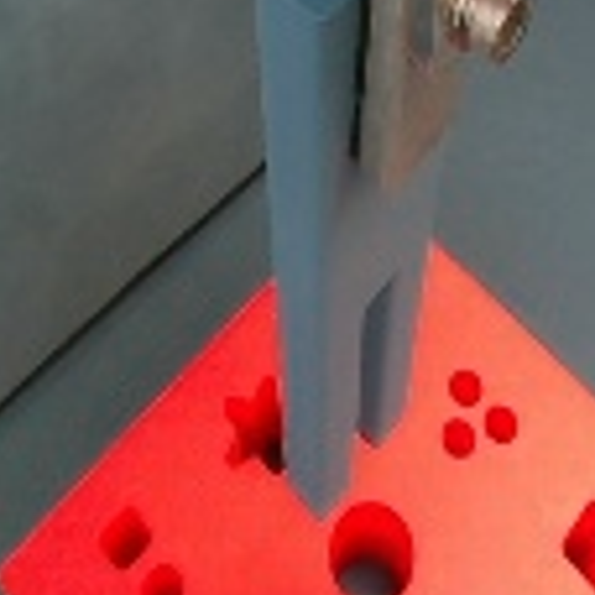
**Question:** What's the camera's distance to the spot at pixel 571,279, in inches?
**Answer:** 18.0in

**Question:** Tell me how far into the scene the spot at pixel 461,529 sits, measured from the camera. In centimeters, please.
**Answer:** 34.7cm

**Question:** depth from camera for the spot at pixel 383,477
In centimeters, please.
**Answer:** 35.8cm

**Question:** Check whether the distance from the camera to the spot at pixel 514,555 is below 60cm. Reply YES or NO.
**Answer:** YES

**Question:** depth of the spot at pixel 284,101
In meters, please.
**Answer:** 0.139m

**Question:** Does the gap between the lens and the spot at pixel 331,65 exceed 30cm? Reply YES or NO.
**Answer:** NO

